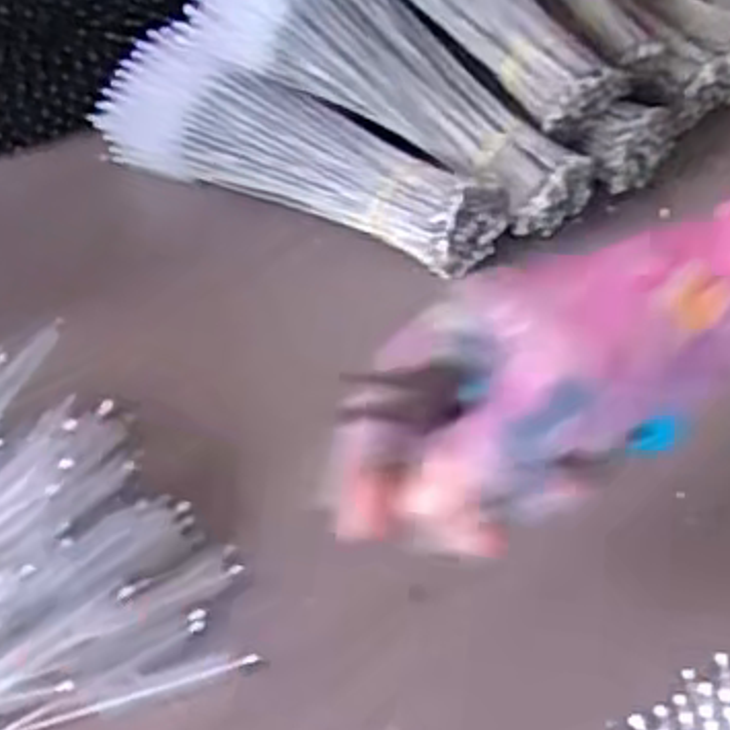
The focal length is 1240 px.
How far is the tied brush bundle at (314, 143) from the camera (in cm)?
67.9
